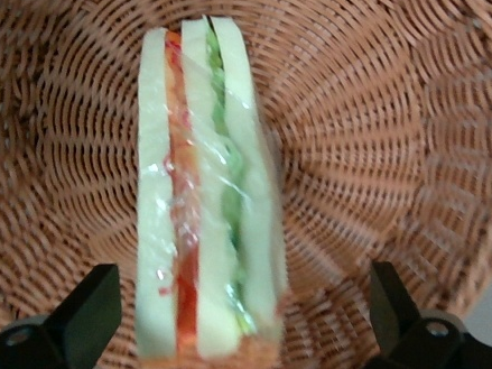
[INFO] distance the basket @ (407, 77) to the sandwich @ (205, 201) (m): 0.13
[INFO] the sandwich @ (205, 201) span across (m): 0.05
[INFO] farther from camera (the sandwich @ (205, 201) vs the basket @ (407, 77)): basket
